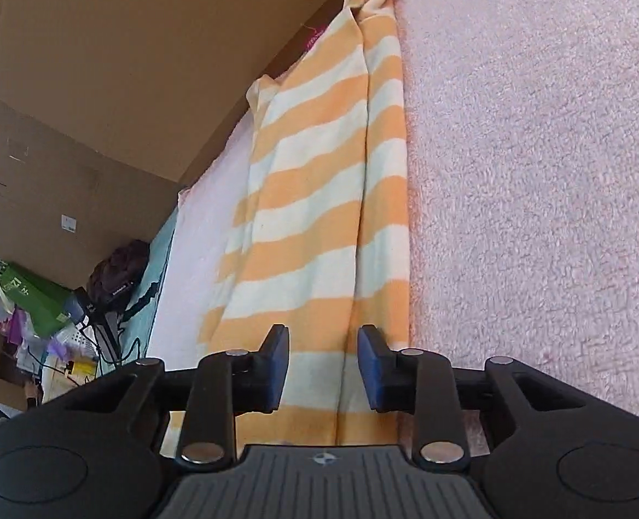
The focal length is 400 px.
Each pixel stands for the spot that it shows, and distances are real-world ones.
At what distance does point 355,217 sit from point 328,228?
1.9 centimetres

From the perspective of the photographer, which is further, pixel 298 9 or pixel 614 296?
pixel 298 9

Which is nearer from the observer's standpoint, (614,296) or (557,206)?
(614,296)

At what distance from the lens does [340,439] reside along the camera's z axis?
12.9 cm

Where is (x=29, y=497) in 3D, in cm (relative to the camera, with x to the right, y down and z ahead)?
(-4.2, 3.5, 4.1)

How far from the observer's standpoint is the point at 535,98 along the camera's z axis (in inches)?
4.43

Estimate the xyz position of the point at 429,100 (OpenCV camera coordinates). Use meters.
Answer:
(0.047, -0.067, 0.161)

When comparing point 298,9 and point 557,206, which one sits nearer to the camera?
point 557,206

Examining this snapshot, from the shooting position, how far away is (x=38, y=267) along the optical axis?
1.091 m

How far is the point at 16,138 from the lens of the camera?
0.551 meters

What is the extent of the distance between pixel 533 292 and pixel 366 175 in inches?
4.34

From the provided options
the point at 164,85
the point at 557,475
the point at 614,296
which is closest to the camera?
the point at 557,475

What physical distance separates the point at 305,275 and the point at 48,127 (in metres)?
0.582

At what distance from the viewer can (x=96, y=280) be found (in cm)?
81.9

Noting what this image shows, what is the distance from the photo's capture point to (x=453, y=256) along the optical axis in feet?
0.405

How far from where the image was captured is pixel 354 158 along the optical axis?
0.200 meters

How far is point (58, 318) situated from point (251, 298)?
1347 mm

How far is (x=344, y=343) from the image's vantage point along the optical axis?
15.5cm

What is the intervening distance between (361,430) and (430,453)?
69 mm

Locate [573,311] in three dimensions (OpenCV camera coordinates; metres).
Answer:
(0.060, 0.013, 0.083)

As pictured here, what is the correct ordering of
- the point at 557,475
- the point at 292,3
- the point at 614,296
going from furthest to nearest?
the point at 292,3 → the point at 614,296 → the point at 557,475

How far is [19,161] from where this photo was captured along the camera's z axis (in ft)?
1.994

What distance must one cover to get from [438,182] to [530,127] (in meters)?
0.040
